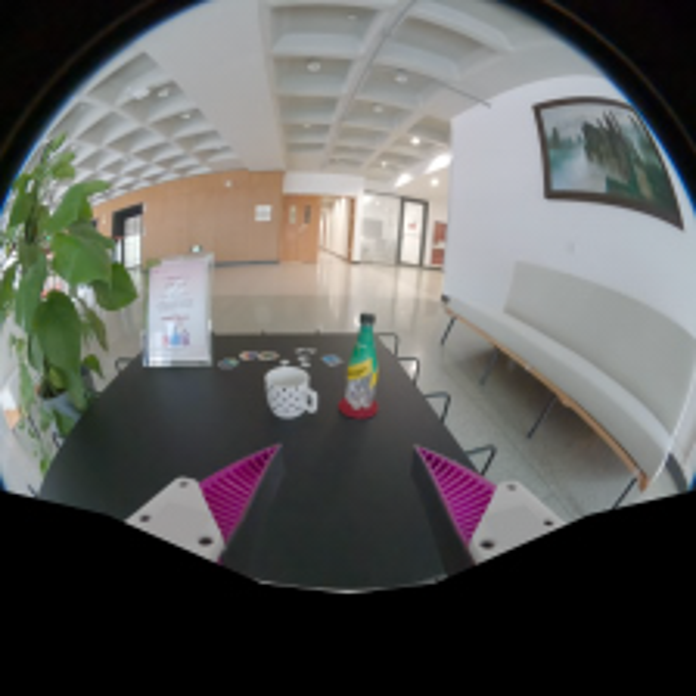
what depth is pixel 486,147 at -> 221.3 centimeters
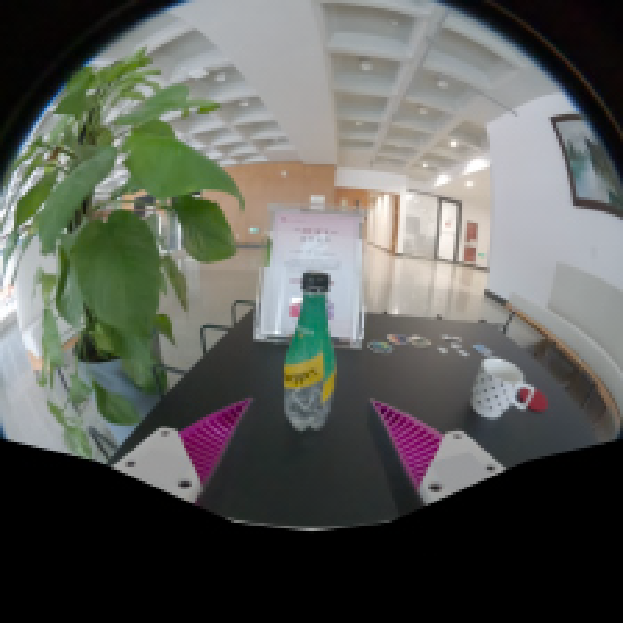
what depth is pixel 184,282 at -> 65.4 centimeters
